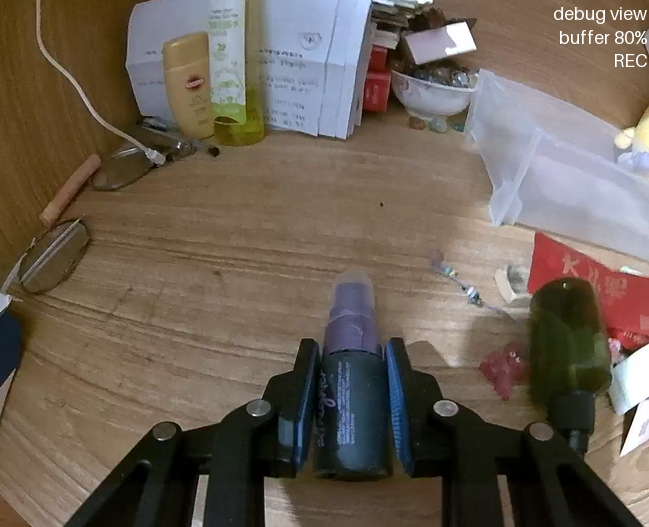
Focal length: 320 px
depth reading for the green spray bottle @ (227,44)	0.195 meters
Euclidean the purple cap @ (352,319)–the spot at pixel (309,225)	0.088 meters
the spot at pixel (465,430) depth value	0.062 meters
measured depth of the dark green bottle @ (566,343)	0.099 meters
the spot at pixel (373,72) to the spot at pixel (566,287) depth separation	0.149 meters
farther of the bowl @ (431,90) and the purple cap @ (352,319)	The bowl
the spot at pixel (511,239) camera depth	0.191 meters
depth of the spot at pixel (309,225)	0.193 meters
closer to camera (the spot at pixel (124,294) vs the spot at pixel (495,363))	The spot at pixel (495,363)
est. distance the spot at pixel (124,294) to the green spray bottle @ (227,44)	0.194 meters
